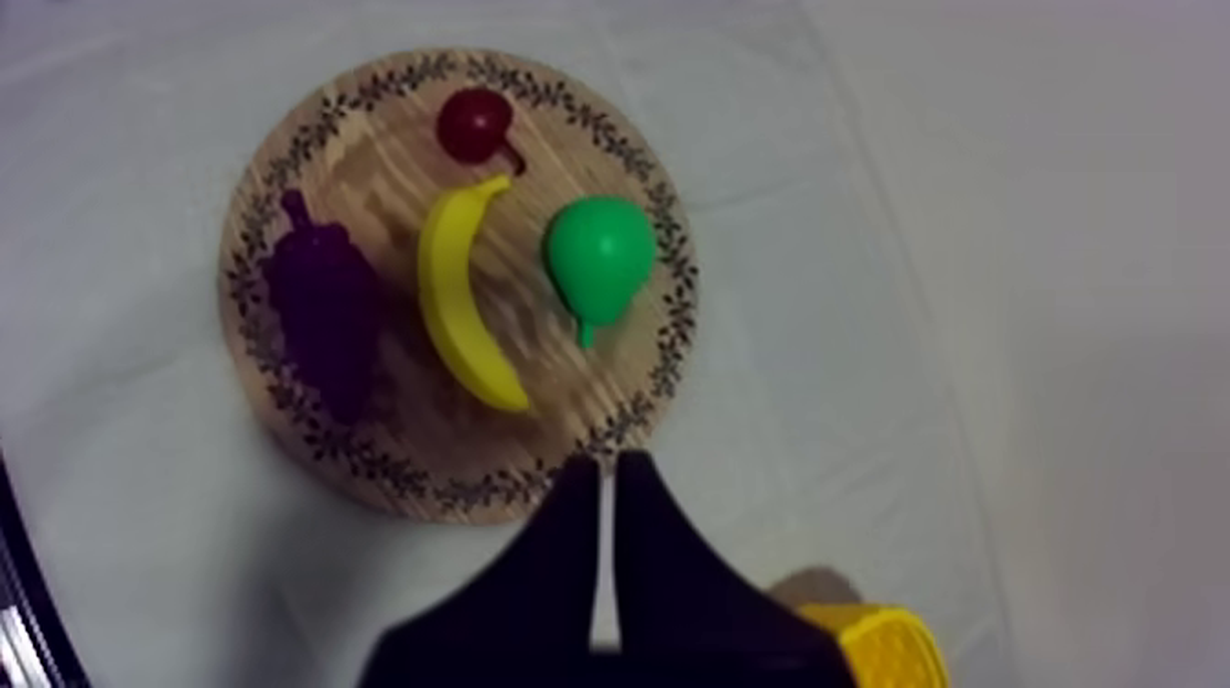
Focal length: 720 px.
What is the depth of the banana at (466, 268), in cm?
42.5
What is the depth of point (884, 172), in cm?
57.3
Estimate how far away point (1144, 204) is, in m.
0.411
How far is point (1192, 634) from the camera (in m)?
0.439
